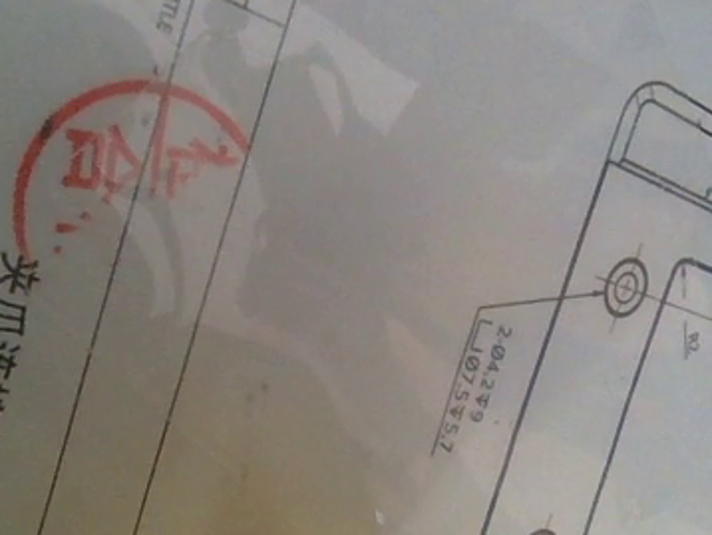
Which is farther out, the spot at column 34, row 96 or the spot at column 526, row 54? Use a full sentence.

As for the spot at column 34, row 96 and the spot at column 526, row 54, the farther away is the spot at column 526, row 54.

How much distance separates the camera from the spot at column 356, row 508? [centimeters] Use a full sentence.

The spot at column 356, row 508 is at a depth of 9.0cm.

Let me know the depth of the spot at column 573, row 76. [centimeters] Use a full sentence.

Judging by eye, the spot at column 573, row 76 is 9.5cm from the camera.

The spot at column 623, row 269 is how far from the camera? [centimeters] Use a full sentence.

Measured from the camera, the spot at column 623, row 269 is 10.5cm away.

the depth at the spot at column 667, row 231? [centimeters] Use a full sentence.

The distance from the camera to the spot at column 667, row 231 is 10.8cm.

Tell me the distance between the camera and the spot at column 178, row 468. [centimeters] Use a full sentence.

The spot at column 178, row 468 lies at roughly 7.9cm from the camera.

